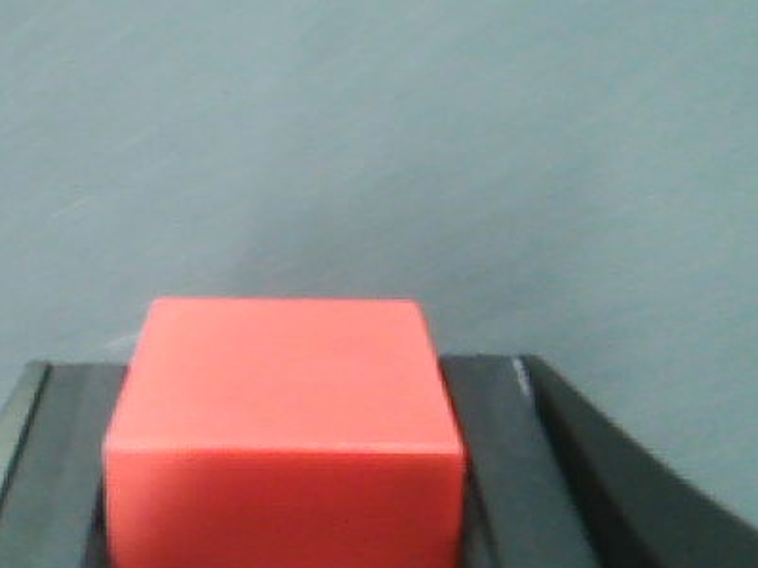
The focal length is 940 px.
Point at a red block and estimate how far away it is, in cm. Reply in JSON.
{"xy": [282, 446], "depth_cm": 8.6}
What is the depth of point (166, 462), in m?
0.088
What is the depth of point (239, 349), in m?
0.103
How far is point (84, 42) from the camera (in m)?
0.296
